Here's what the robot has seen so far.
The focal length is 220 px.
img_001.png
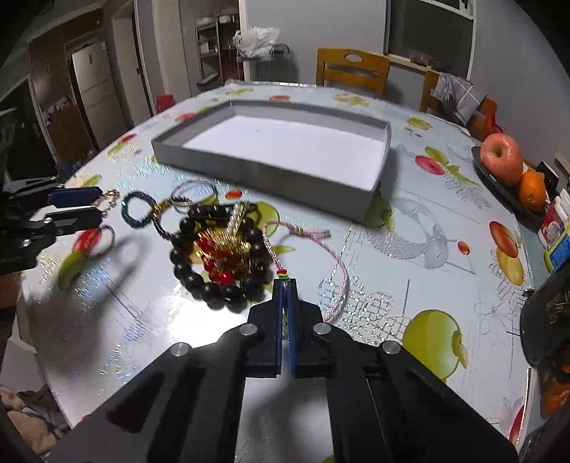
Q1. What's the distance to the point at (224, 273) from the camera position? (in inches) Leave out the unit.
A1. 5.7

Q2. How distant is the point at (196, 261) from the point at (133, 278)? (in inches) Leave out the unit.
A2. 2.4

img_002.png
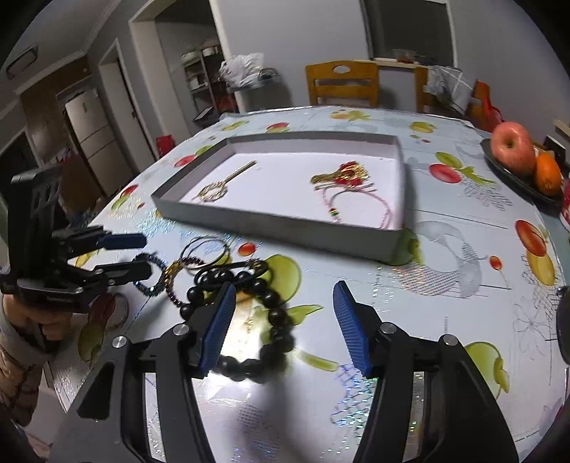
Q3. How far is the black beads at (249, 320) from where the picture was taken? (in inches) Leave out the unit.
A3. 5.9

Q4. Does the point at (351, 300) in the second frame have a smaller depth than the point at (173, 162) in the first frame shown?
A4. yes

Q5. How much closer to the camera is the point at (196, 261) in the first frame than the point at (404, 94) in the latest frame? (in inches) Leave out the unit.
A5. 29.2

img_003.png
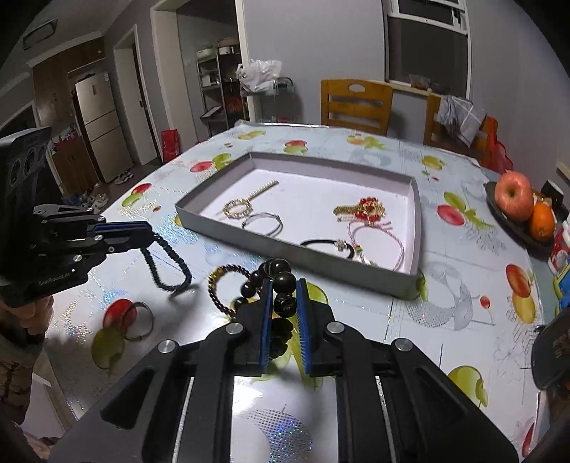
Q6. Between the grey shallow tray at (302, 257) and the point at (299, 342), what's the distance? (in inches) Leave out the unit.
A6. 3.1

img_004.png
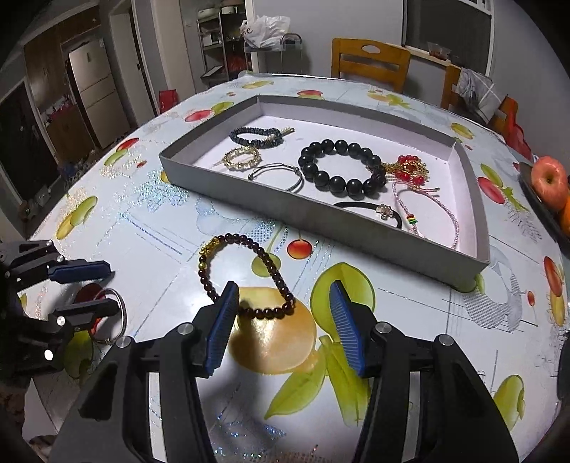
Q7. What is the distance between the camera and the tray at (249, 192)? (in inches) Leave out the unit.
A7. 6.1

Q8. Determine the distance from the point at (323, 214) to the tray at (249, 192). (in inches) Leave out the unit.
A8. 2.2

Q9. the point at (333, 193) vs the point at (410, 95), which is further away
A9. point at (410, 95)

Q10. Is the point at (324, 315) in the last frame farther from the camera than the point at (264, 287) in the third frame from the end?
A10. no

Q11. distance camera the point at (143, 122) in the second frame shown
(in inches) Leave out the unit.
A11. 80.2

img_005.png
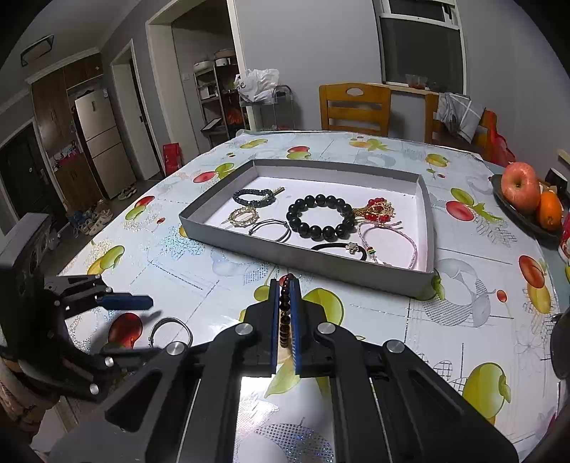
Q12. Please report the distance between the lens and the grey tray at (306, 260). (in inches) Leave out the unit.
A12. 7.8

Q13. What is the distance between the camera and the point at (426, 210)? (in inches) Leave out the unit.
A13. 8.6

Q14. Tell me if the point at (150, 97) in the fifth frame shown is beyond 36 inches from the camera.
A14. yes

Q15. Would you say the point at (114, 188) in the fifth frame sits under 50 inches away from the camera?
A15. no

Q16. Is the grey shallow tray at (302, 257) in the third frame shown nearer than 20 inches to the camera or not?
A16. yes

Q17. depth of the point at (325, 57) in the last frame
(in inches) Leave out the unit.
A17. 38.3

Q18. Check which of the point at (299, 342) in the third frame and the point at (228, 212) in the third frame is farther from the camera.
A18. point at (228, 212) in the third frame

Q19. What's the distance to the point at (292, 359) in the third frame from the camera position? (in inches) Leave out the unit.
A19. 6.1

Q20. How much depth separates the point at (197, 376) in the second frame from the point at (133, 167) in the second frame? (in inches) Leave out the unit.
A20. 109.2

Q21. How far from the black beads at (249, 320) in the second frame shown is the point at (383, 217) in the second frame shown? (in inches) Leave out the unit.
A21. 5.9

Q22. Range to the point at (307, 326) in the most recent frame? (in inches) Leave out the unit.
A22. 3.3

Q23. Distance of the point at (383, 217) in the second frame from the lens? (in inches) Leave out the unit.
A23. 7.6

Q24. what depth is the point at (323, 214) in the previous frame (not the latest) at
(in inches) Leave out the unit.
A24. 5.3

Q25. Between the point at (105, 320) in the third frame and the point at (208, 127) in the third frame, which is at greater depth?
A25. point at (208, 127) in the third frame

